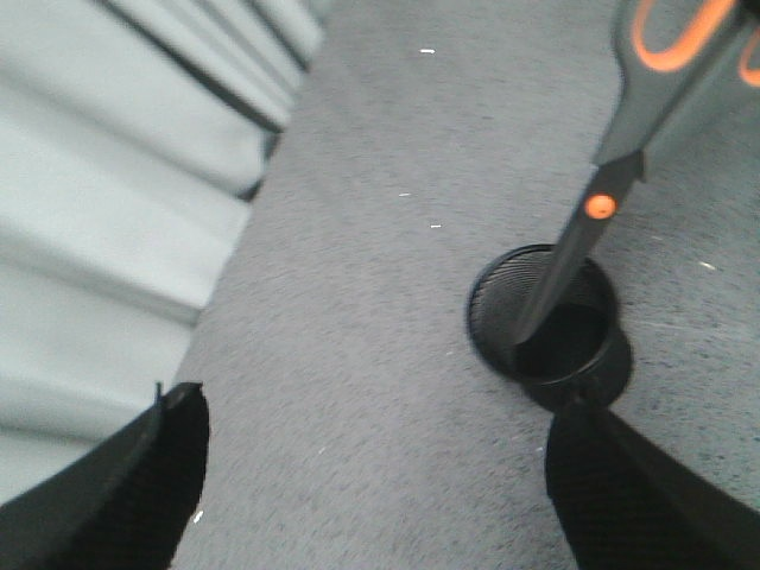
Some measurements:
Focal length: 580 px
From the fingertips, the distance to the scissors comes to 15.9 centimeters.
